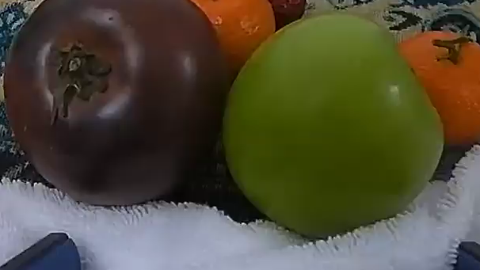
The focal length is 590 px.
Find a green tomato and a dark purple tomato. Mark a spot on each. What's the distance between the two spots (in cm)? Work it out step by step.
Green tomato: pixel (331, 126), depth ≈ 13.6 cm
Dark purple tomato: pixel (115, 80), depth ≈ 14.4 cm
Gap in the image plane ≈ 5.4 cm
Depth gap = 14.4 − 13.6 = 0.8 cm
Total distance = √(gap in the image plane² + depth gap²) = √(5.4² + 0.8²) = 5.5 cm
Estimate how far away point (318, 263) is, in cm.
13.4
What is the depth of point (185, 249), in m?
0.147
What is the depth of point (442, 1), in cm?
24.1
